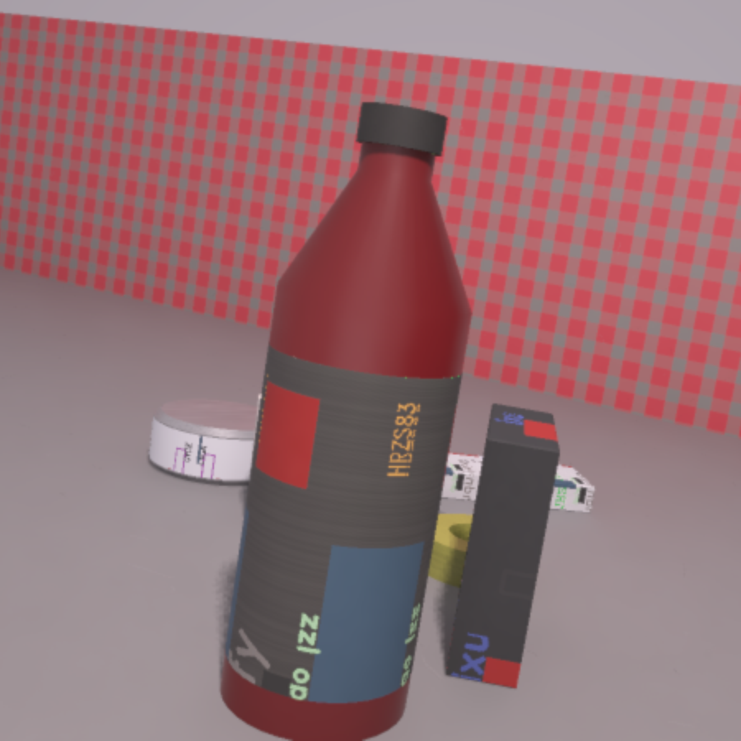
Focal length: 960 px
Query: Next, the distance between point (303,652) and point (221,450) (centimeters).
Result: About 27.3cm
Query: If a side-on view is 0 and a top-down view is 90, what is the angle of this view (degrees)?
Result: About 10°
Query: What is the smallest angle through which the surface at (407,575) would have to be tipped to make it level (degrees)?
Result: About 90°
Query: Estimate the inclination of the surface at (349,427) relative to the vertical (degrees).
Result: About 0°
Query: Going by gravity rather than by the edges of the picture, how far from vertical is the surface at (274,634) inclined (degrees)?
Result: About 0°
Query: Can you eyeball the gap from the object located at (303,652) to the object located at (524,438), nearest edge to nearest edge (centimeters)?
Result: About 2.3cm
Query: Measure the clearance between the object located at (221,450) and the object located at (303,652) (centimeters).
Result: About 20.7cm
